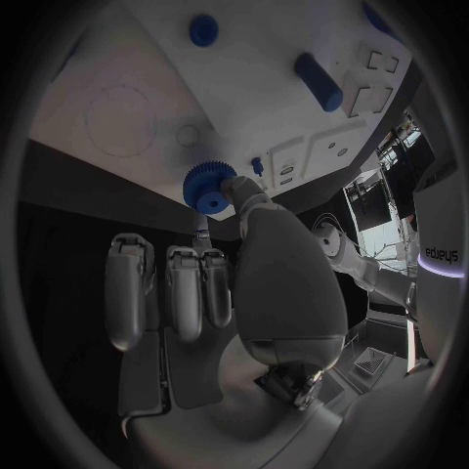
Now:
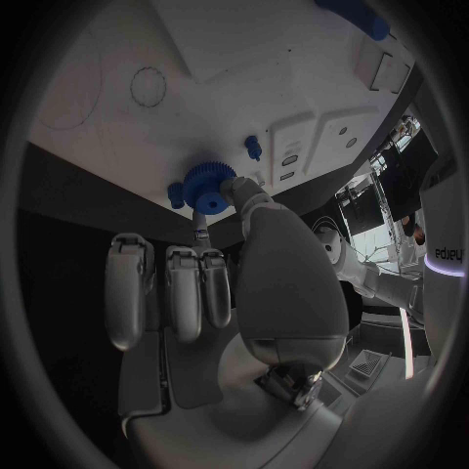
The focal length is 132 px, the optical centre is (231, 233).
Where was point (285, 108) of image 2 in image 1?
[280, 138]
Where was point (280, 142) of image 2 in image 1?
[278, 160]
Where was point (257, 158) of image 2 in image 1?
[260, 174]
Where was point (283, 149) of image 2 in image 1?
[281, 164]
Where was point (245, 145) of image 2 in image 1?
[251, 164]
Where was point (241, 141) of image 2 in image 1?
[247, 161]
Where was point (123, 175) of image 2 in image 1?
[163, 186]
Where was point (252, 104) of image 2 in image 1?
[255, 139]
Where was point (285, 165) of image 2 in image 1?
[284, 174]
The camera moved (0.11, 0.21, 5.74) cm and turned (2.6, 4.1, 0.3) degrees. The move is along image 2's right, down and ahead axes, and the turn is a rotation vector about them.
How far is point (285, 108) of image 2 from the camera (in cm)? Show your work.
Match in image 1: (280, 138)
Lens distortion: too large to triangulate
Estimated depth: about 9.6 cm
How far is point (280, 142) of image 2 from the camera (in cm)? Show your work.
Match in image 1: (278, 160)
Lens distortion: too large to triangulate
Estimated depth: about 12.5 cm
